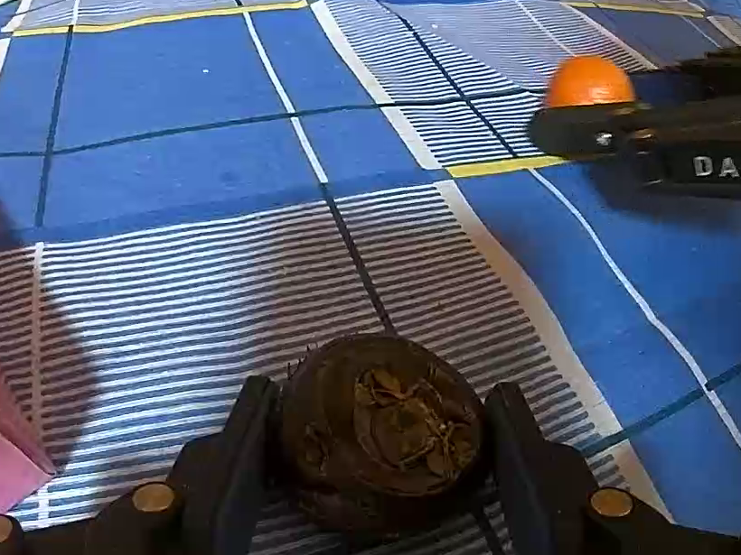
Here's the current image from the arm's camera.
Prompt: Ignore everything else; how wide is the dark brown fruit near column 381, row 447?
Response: 4.1 cm

